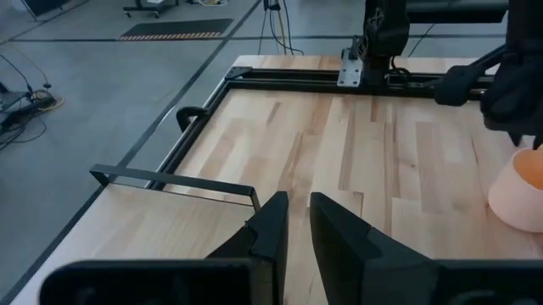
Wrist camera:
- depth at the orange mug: 35.1 centimetres
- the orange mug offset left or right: right 30.1 centimetres
